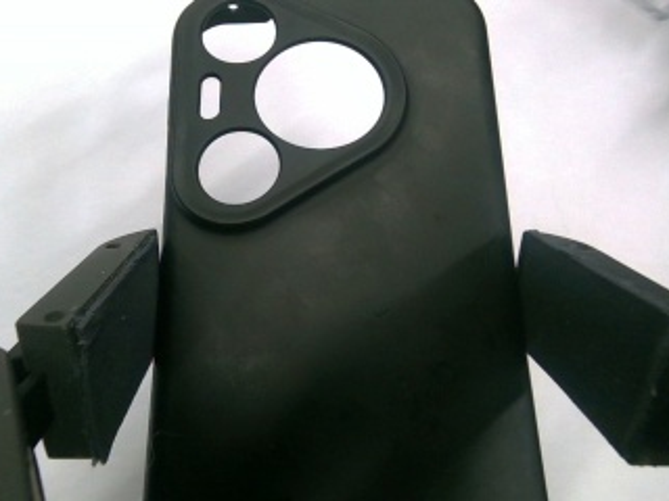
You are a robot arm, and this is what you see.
distant one of the spot at (642, 109), the case seen at (339, 314) = The spot at (642, 109).
the spot at (32, 132) depth estimate = 16 centimetres.
nearest to cam (the spot at (19, 205)|the spot at (423, 301)) = The spot at (423, 301).
the spot at (423, 301) to the spot at (266, 335) straight line = 3 centimetres.
depth at the spot at (607, 92) = 25 centimetres.
viewer distance to the spot at (494, 443) = 8 centimetres.
viewer distance to the spot at (266, 335) = 9 centimetres.
